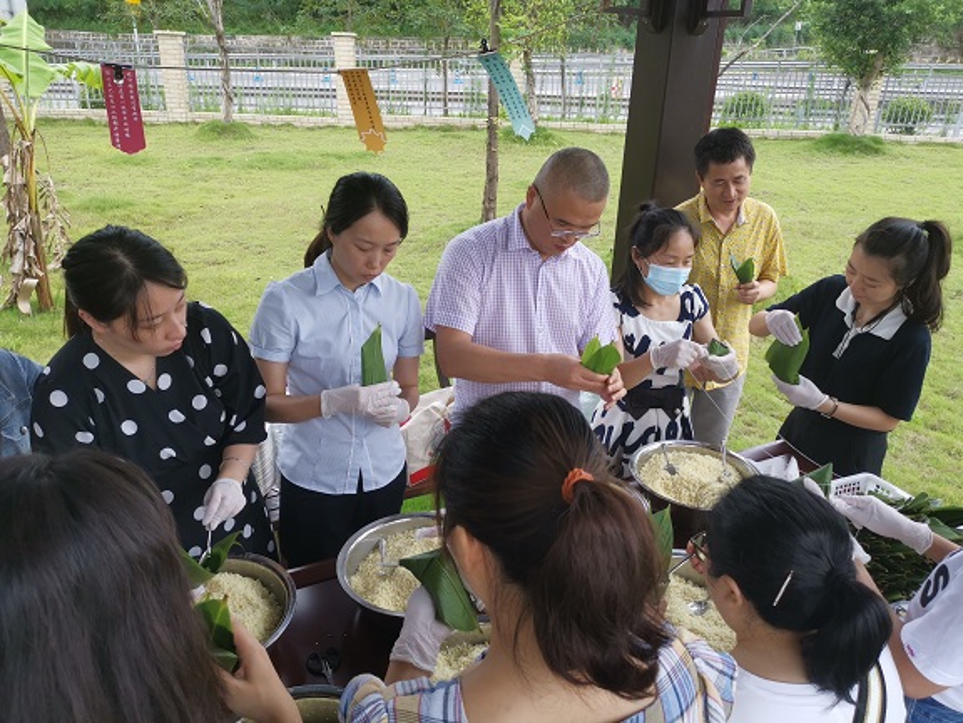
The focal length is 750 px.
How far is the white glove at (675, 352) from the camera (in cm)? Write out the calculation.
Opposite edges: (650, 361), (705, 348)
Physical size: about 15.4 cm
Size in pixels = sqrt((705 - 650)^2 + (361 - 348)^2) = 57 px
Depth = focal length * physical size / size in pixels = 750 * 15.4 / 57 = 202.6 cm
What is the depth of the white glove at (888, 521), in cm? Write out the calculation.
Opposite edges: (831, 498), (932, 542)
Physical size: about 20.6 cm
Size in pixels = sqrt((932 - 831)^2 + (542 - 498)^2) = 110 px
Depth = focal length * physical size / size in pixels = 750 * 20.6 / 110 = 140.5 cm
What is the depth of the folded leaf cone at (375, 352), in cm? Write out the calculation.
Opposite edges: (374, 328), (382, 383)
Physical size: about 11.9 cm
Size in pixels = sqrt((382 - 374)^2 + (383 - 328)^2) = 56 px
Depth = focal length * physical size / size in pixels = 750 * 11.9 / 56 = 159.4 cm
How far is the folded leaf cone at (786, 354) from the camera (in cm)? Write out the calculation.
Opposite edges: (796, 317), (777, 378)
Physical size: about 16.9 cm
Size in pixels = sqrt((796 - 777)^2 + (378 - 317)^2) = 64 px
Depth = focal length * physical size / size in pixels = 750 * 16.9 / 64 = 198.0 cm
